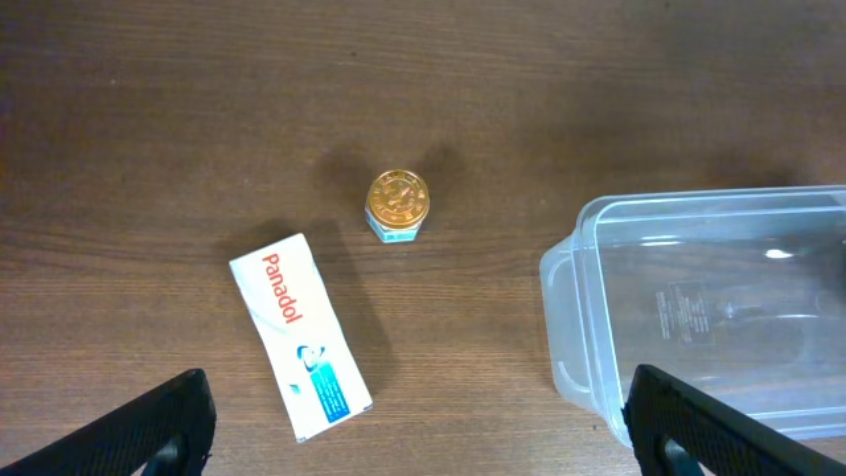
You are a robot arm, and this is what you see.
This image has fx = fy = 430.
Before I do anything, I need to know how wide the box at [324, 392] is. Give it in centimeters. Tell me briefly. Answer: Measured across, the box at [324, 392] comes to 4.5 centimeters.
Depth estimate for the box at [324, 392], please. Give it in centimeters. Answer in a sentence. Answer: The camera is separated from the box at [324, 392] by 26.0 centimeters.
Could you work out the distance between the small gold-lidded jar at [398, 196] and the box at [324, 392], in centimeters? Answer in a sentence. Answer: The 3D distance between the small gold-lidded jar at [398, 196] and the box at [324, 392] comes to 12.9 centimeters.
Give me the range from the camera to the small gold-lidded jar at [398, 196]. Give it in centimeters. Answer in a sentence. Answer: The estimated depth of the small gold-lidded jar at [398, 196] from the camera is 27.5 centimeters.
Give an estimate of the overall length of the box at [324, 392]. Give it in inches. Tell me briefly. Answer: Tip to tip, the box at [324, 392] measures about 4.7 inches.
